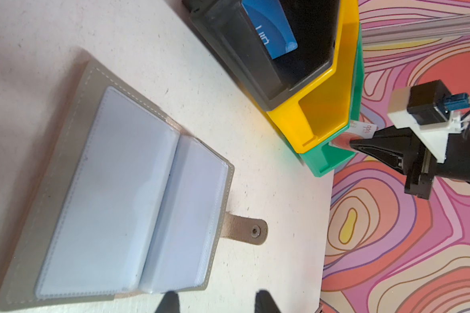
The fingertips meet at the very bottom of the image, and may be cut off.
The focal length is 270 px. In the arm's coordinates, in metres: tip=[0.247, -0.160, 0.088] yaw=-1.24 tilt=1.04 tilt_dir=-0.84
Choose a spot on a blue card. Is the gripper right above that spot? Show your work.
Blue card: at (261, 3)
Spot straight below the gripper: (87, 253)
Offset right in the picture ~ 0.106 m
Offset up in the picture ~ 0.135 m
Picture right, in the arm's axes = (cos(yaw), sin(yaw)) = (cos(-1.24), sin(-1.24)) = (0.325, -0.946)
Picture up, in the arm's axes = (-sin(yaw), cos(yaw)) = (0.946, 0.325)
Move = offset right * picture right + offset up * picture up = 0.106 * (0.325, -0.946) + 0.135 * (0.946, 0.325) = (0.162, -0.056) m
Target = tip + move = (0.247, -0.160) + (0.162, -0.056) = (0.409, -0.216) m
Distance to move = sqrt(0.162**2 + (-0.056)**2) = 0.171 m
Lined up (within 0.02 m)? 0.171 >= 0.02, so no
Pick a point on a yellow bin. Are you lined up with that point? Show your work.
Yellow bin: at (315, 126)
Spot straight below the gripper: (87, 253)
Offset right in the picture ~ 0.268 m
Offset up in the picture ~ 0.054 m
Picture right, in the arm's axes = (cos(yaw), sin(yaw)) = (cos(-1.24), sin(-1.24)) = (0.325, -0.946)
Picture up, in the arm's axes = (-sin(yaw), cos(yaw)) = (0.946, 0.325)
Move = offset right * picture right + offset up * picture up = 0.268 * (0.325, -0.946) + 0.054 * (0.946, 0.325) = (0.138, -0.236) m
Target = tip + move = (0.247, -0.160) + (0.138, -0.236) = (0.385, -0.396) m
Distance to move = sqrt(0.138**2 + (-0.236)**2) = 0.273 m
Lined up (within 0.02 m)? 0.273 >= 0.02, so no
